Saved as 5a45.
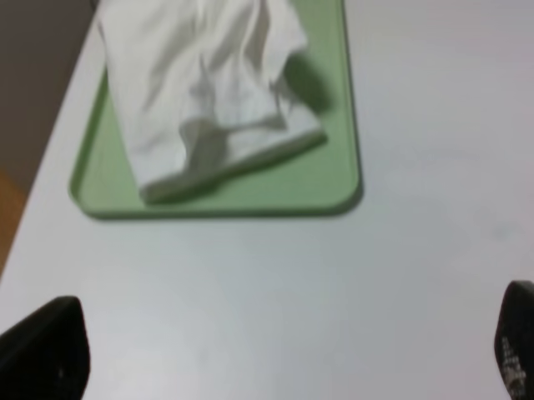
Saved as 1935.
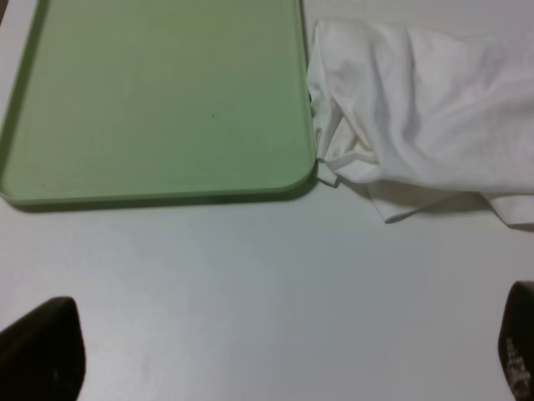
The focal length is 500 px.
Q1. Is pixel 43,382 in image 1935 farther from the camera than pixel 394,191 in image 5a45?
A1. no

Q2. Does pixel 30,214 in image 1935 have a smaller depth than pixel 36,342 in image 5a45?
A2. no

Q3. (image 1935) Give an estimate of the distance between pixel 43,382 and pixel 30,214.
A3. 12.1 inches

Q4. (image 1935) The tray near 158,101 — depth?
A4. 16.2 inches

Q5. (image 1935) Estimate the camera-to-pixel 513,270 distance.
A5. 13.7 inches

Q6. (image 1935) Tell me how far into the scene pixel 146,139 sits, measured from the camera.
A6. 15.5 inches

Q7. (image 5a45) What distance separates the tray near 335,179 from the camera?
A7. 15.3 inches

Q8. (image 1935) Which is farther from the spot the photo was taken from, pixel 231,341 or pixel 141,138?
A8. pixel 141,138

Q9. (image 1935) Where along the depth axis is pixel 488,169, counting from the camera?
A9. 13.5 inches

